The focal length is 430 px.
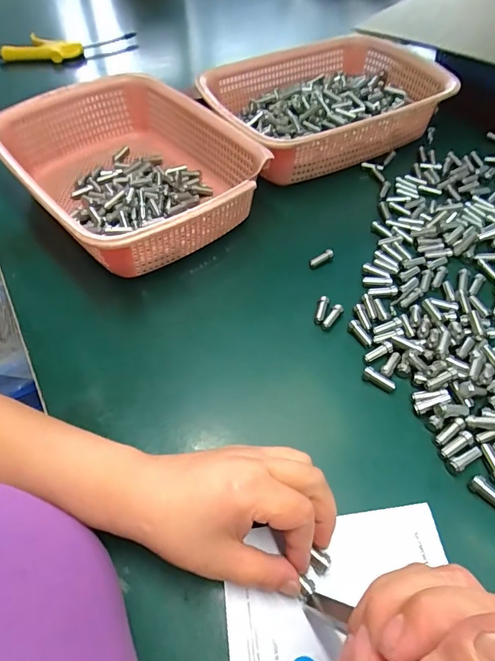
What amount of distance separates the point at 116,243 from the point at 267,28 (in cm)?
92.6

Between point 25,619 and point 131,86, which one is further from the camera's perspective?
point 131,86

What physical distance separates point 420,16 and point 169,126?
16.03 inches

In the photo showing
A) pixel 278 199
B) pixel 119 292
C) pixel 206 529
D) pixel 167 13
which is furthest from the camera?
pixel 167 13

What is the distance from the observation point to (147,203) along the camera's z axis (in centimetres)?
46.2

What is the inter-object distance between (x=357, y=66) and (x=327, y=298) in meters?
0.419

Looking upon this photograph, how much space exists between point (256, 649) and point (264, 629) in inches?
0.43

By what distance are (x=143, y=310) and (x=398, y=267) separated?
0.823ft

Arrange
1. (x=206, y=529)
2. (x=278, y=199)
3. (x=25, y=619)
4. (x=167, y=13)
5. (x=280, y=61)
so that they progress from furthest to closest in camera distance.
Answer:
1. (x=167, y=13)
2. (x=280, y=61)
3. (x=278, y=199)
4. (x=206, y=529)
5. (x=25, y=619)

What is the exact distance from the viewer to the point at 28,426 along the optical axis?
285 mm

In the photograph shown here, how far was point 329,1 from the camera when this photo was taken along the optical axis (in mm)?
957

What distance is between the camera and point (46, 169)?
53.5cm

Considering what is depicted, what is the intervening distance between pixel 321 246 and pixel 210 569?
1.032 feet

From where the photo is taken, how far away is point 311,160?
48.6 centimetres

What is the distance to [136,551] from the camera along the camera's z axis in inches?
10.76

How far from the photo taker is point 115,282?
0.432 metres

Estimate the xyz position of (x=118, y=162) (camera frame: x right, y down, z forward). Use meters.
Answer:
(-0.161, -0.210, 0.537)

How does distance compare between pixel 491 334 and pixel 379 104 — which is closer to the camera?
pixel 491 334

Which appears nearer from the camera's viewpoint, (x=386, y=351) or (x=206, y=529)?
(x=206, y=529)

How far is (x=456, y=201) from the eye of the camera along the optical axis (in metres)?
0.474

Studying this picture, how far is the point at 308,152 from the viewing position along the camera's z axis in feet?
1.544

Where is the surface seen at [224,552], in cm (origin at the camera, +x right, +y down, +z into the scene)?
(-1.2, 12.4, 23.9)

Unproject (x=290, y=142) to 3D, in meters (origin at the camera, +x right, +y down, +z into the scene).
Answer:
(0.044, -0.195, 0.445)
